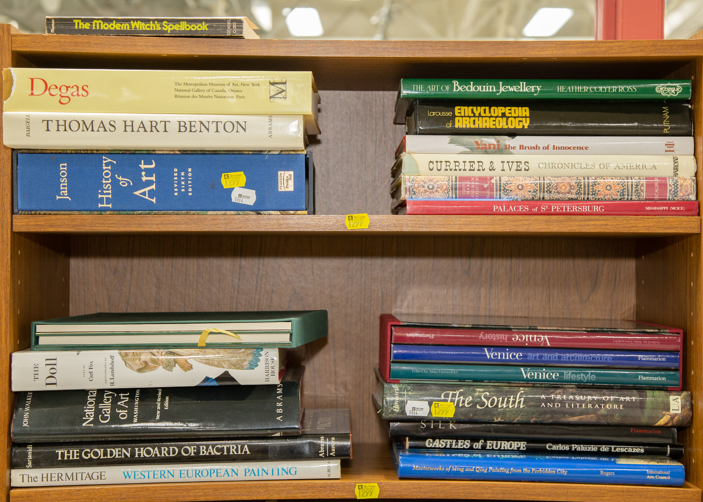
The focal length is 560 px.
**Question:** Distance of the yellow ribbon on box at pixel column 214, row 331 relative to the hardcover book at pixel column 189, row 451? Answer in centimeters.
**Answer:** The hardcover book at pixel column 189, row 451 and the yellow ribbon on box at pixel column 214, row 331 are 12.6 centimetres apart.

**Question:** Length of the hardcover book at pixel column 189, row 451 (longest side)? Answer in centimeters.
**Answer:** The longest visible dimension of the hardcover book at pixel column 189, row 451 is 34.1 centimetres.

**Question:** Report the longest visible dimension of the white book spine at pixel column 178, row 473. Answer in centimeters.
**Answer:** Physically, the white book spine at pixel column 178, row 473 is about 33.0 centimetres in length.

